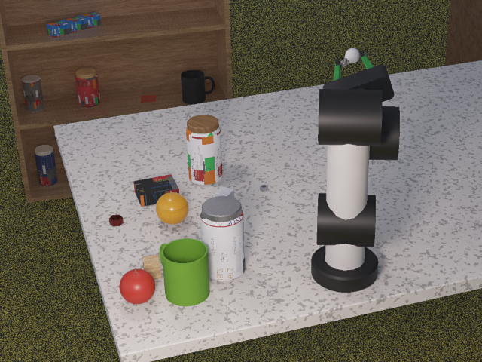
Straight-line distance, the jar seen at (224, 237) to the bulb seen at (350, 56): 0.46 meters.
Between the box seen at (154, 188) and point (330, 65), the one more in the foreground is the box seen at (154, 188).
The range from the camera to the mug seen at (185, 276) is 1.63 meters.
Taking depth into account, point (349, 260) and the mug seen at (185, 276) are 0.31 meters apart.
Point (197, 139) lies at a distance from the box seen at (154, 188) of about 0.14 meters.
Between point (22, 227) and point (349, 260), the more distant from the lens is point (22, 227).
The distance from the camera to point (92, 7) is 3.24 meters.
